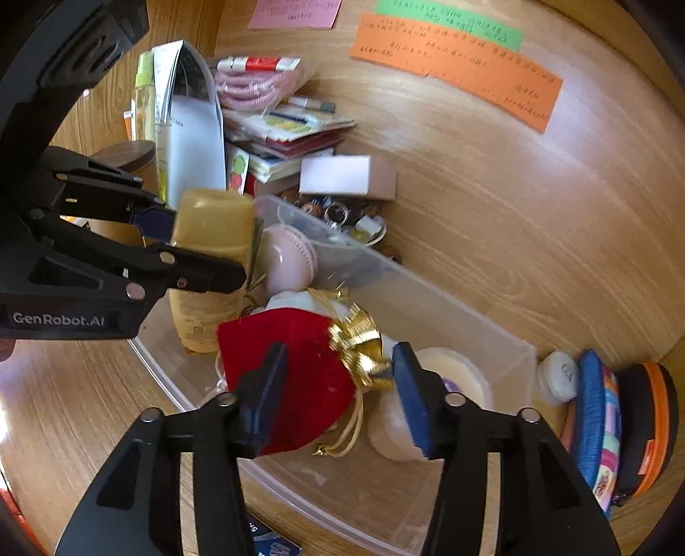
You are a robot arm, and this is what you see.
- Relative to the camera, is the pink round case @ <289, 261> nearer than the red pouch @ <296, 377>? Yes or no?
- no
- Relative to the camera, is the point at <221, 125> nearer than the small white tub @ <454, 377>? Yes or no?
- no
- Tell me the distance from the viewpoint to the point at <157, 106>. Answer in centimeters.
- Approximately 20.3 cm.
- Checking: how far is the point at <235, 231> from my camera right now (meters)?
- 0.124 m.
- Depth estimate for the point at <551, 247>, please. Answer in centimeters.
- About 19.7 cm from the camera.
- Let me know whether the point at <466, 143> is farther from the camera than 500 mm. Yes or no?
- no
